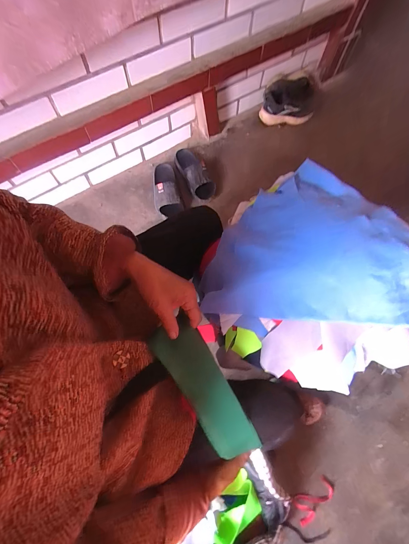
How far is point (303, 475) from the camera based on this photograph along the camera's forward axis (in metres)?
0.645

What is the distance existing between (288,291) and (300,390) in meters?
0.576

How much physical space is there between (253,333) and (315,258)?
14.1 centimetres

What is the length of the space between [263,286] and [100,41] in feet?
2.473

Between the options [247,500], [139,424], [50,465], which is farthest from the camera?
[247,500]

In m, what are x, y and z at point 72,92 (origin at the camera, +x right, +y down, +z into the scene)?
(-0.397, -0.510, 0.804)

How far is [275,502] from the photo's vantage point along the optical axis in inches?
20.39

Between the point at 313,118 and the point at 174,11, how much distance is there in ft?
2.348

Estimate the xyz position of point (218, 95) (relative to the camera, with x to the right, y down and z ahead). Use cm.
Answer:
(4.9, -66.5, 108.8)

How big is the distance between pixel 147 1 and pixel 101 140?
357mm

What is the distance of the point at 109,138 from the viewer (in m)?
0.917

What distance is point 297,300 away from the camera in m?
0.313

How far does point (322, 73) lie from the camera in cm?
134.3

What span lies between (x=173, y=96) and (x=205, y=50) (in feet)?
0.616

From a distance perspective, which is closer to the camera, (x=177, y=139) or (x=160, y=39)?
(x=160, y=39)

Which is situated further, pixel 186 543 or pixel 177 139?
pixel 177 139

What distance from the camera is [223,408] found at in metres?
0.329

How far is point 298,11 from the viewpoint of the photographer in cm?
109.4

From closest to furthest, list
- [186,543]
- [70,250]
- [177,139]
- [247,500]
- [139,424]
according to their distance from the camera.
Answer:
[139,424], [70,250], [186,543], [247,500], [177,139]

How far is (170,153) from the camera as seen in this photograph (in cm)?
116.0

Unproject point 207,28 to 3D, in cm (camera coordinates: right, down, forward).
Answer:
(0.5, -74.7, 91.4)

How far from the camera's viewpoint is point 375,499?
0.608m

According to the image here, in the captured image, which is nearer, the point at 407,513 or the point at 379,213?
the point at 379,213
